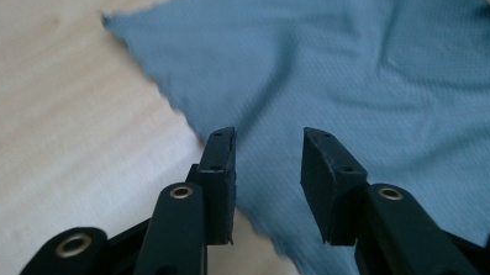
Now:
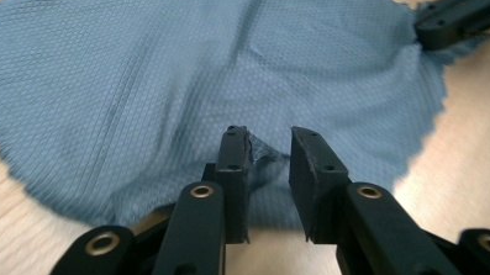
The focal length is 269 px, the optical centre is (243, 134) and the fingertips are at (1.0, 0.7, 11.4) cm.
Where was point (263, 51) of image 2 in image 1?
[400, 64]
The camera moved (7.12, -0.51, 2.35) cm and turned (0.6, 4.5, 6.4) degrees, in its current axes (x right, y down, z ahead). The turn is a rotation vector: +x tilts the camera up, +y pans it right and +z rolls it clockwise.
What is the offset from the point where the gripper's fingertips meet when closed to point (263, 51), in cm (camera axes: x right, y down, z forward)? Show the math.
Match in image 1: (400, 64)
Lens distortion: small
Without the rotation = (400, 64) rotated by (-0.6, -4.5, -6.4) degrees = (364, 55)
Shift in x = 364 - 263 = 101 px
Pixels from centre = 364 - 243 = 121 px
Depth = (focal length * move right - pixels from centre * move ahead) / shift = (269 * 7.12 - 121 * 2.35) / 101 = (1915.28 - 284.35) / 101 = 1630.93 / 101 = 16.1 cm
Right of the camera = (x - centre x) * depth / focal length = (263 - 243) * 16.1 / 269 = 1.2 cm
Down from the camera = (y - centre y) * depth / focal length = (51 - 134) * 16.1 / 269 = -5.0 cm
From the fingertips = (right, down, depth) - fingertips = (1.2, -5.0, 16.1) - (1.0, 0.7, 11.4) = (0.2, -5.7, 4.7) cm
Between the fingers? no
